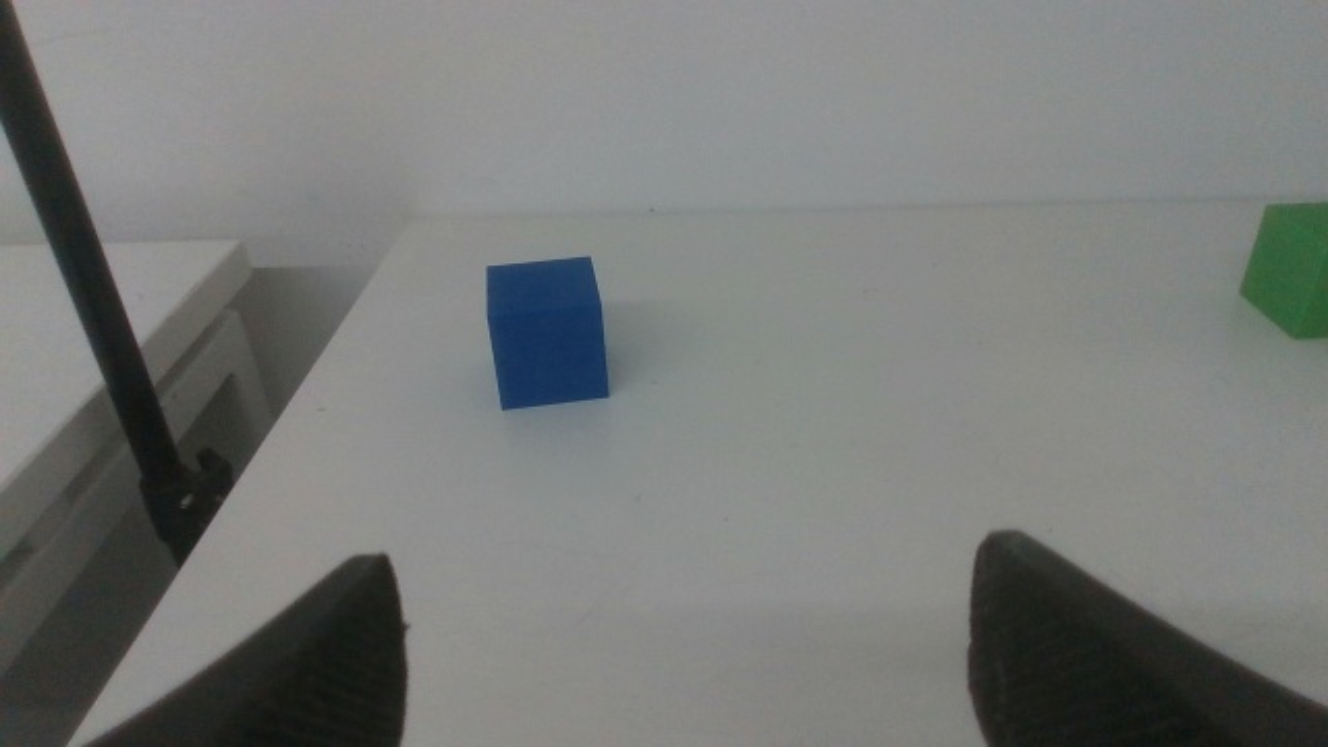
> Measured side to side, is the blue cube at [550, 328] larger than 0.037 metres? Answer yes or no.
Yes.
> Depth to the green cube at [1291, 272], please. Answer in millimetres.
It's about 474 millimetres away.
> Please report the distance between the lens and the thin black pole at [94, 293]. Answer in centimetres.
Close to 44.1 centimetres.
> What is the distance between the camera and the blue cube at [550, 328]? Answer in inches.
16.9 inches from the camera.
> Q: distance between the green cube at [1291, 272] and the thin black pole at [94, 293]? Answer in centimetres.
Around 58.2 centimetres, point to point.
